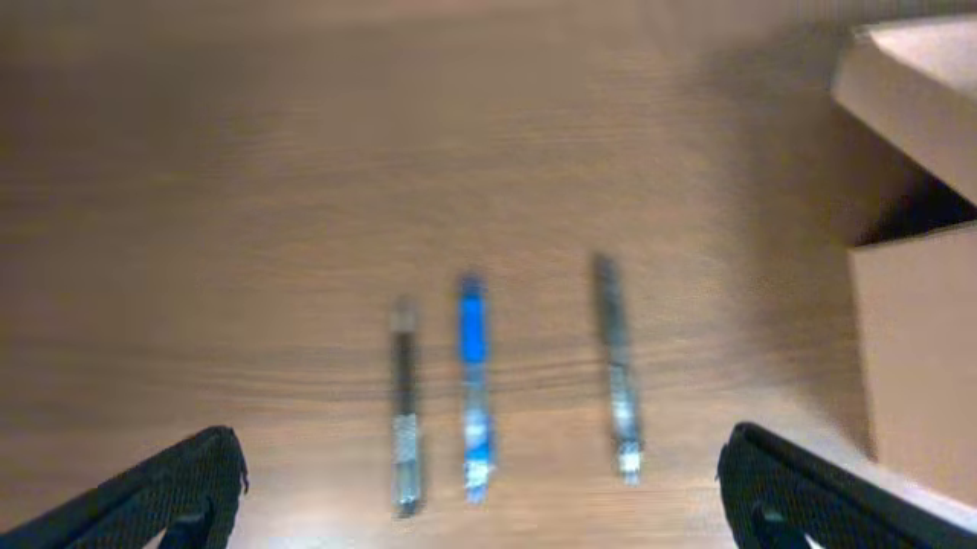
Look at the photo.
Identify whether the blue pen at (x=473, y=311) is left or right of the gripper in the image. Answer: Left.
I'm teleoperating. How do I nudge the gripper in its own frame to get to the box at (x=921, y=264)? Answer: Right: 22.0 cm, down: 3.3 cm, forward: 15.7 cm.
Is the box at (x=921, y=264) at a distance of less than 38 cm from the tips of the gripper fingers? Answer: Yes.
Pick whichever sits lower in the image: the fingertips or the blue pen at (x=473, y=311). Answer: The fingertips.
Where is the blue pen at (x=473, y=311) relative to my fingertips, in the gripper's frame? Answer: Left: 1.0 cm, down: 9.3 cm, forward: 21.2 cm.
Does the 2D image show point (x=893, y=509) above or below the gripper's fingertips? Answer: Below.
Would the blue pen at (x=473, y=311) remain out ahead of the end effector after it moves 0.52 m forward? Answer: No.
